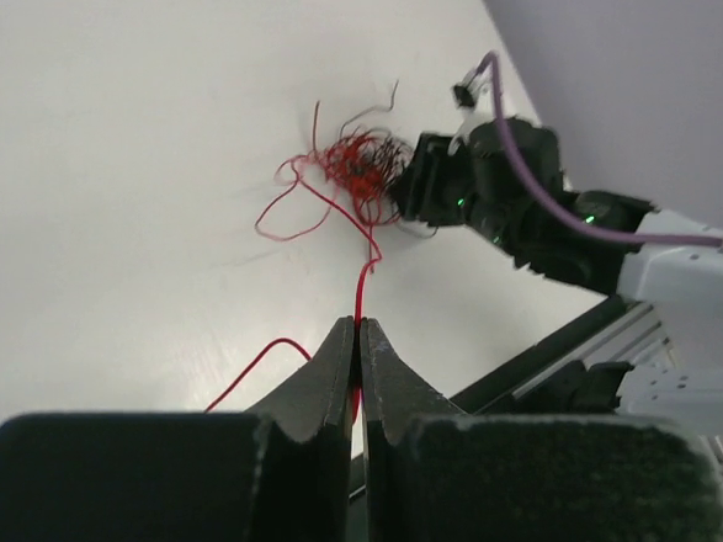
please estimate depth for pixel (24, 60)
[cm] -> ~47.1 centimeters.
In terms of distance to the camera, which is greater: pixel (439, 371) or pixel (409, 70)? -> Pixel (409, 70).
depth of pixel (67, 403)
[cm] -> ~42.2 centimeters.
Depth of pixel (25, 365) from the viewer in cm? -> ~41.5 centimeters.
Can you estimate how far pixel (409, 70) is from pixel (67, 403) in cm? -> ~58.2 centimeters.
